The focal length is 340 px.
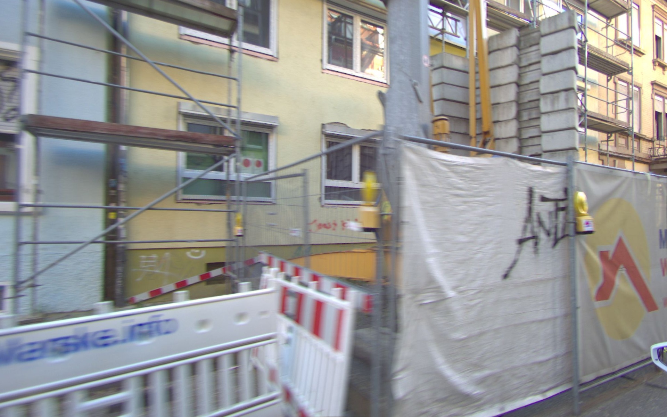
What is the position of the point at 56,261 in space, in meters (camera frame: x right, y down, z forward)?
(-4.03, 0.70, 4.93)

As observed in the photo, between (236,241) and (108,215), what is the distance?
6.39ft

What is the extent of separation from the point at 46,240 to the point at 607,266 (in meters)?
6.87

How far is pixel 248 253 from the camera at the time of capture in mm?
6333

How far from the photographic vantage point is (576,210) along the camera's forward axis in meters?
2.78

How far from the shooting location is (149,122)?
493cm

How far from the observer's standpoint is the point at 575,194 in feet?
8.98

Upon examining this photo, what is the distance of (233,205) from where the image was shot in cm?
534

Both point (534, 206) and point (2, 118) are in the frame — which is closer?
point (534, 206)

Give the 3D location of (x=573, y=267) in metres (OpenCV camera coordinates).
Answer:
(1.93, 0.44, 2.78)

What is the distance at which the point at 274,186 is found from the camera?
672 centimetres

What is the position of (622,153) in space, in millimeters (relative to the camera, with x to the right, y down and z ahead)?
(11294, -2195, 13504)

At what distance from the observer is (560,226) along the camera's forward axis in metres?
2.85

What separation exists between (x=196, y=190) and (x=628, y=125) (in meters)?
16.8

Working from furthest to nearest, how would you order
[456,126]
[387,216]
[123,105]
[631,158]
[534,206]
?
[631,158], [456,126], [123,105], [534,206], [387,216]

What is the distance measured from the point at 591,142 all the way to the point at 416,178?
1395 cm

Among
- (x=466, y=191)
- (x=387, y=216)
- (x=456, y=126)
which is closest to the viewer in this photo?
(x=387, y=216)

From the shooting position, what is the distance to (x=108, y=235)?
528 centimetres

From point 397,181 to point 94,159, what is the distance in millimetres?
5152

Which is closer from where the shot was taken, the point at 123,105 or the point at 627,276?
the point at 627,276

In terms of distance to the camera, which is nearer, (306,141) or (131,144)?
(131,144)

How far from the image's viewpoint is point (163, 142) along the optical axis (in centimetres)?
550

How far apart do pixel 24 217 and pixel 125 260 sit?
54.8 inches
